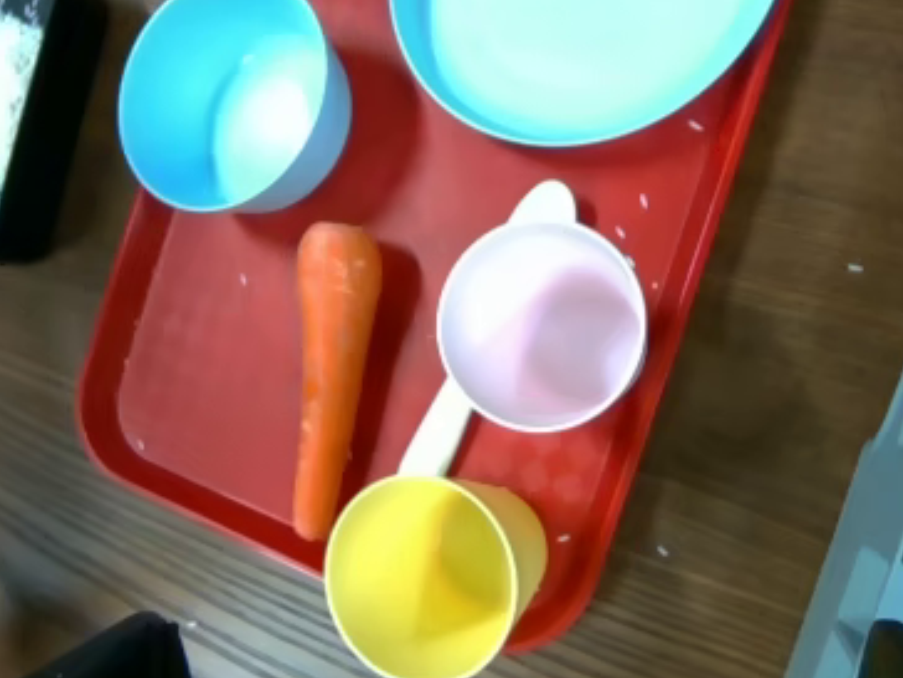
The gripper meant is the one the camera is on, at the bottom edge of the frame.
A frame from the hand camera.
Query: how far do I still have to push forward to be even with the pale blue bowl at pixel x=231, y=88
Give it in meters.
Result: 0.380 m
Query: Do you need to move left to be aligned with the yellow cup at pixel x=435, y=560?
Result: Yep
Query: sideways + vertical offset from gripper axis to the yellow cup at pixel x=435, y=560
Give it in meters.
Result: Left: 0.036 m, down: 0.156 m
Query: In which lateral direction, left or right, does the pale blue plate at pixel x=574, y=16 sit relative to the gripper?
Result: Right
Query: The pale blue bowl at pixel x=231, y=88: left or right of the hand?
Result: Left
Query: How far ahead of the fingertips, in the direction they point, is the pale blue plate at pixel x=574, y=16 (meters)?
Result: 0.337 m
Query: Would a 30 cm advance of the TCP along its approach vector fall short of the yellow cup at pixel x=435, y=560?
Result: Nope
